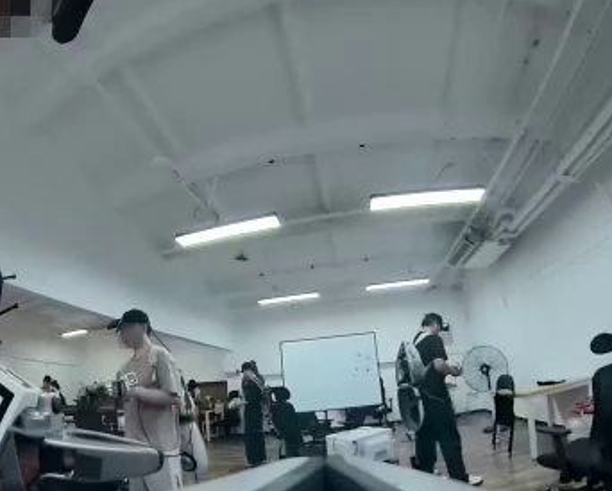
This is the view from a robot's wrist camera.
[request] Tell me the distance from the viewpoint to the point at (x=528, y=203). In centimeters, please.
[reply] 273.3 cm, roughly.
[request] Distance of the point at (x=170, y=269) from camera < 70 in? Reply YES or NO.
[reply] NO
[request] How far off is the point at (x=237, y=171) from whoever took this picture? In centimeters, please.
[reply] Maybe 341.7 cm.
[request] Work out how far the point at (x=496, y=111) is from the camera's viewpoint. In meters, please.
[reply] Close to 2.737 m.
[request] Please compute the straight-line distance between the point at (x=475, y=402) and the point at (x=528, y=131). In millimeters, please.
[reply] Just about 5382 mm.
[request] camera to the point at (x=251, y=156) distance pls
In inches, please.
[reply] 120.6 in.
